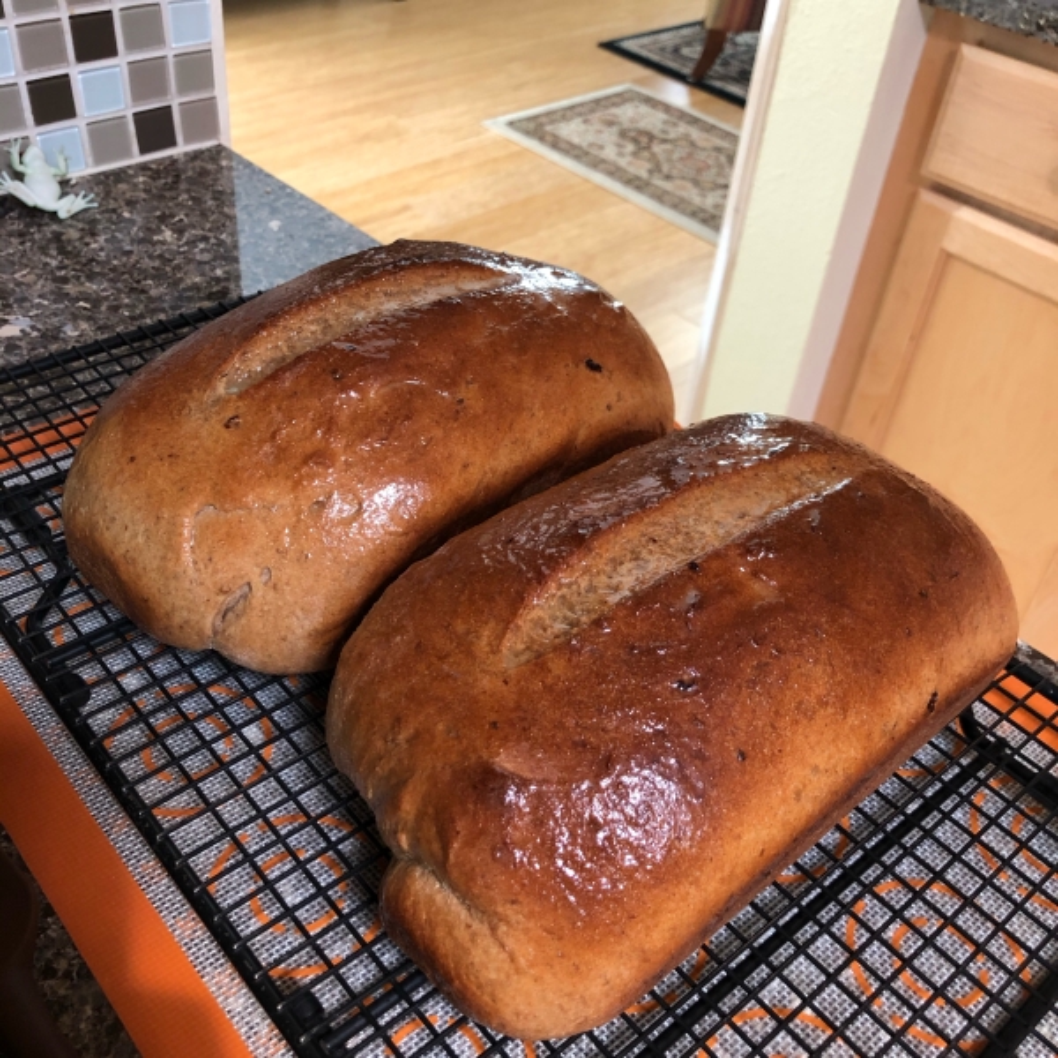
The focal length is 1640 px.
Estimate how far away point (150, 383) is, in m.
0.534
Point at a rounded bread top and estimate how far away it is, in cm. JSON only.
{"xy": [346, 438], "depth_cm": 51.7}
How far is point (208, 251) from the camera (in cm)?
75.5
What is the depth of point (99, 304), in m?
0.705
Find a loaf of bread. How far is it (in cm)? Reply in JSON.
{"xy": [651, 706], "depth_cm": 45.8}
